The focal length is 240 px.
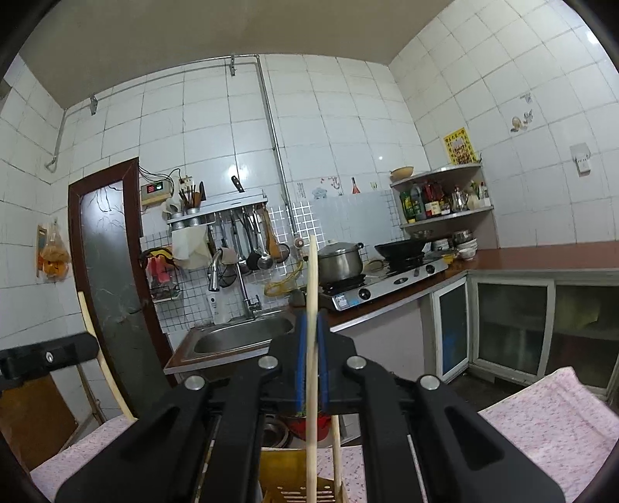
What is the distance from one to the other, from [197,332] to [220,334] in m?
0.18

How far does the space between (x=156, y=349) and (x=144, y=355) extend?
12.3cm

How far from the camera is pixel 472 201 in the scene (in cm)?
133.2

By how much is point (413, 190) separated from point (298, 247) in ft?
3.13

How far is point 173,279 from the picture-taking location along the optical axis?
1.22m

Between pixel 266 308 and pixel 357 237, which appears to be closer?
pixel 266 308

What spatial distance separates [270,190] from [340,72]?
131.3cm

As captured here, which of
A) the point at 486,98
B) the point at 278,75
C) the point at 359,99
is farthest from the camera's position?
the point at 359,99

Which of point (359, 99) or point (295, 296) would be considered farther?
point (359, 99)

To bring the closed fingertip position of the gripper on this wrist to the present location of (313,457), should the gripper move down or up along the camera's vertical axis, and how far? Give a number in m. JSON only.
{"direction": "down", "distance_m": 0.058}

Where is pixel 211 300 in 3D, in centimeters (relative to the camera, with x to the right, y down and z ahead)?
(-54.6, 25.7, 122.1)

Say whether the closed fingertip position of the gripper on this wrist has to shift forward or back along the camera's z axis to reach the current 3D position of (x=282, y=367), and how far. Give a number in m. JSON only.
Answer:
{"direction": "back", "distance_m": 0.052}

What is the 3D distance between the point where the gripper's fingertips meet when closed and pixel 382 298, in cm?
97.2

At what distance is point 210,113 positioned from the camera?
130.7cm

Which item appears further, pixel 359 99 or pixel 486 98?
pixel 359 99

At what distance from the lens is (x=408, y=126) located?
180.1 centimetres

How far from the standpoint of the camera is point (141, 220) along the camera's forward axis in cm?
117.1

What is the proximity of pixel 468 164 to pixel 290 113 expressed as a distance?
4.306ft

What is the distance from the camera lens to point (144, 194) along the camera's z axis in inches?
45.06

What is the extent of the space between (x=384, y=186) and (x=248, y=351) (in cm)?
145.2

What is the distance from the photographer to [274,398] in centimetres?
6.4

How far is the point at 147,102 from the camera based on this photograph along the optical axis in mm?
1154

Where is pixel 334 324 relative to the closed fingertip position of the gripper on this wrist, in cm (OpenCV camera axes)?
(9.3, 23.6, 76.0)

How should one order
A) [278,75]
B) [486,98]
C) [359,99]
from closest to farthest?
[486,98] → [278,75] → [359,99]

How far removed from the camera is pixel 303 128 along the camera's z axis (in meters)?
1.50

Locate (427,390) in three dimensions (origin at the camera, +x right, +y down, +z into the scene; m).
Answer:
(0.037, 0.043, 0.060)

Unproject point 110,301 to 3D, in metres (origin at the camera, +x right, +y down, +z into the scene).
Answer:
(-1.273, 0.303, 1.102)
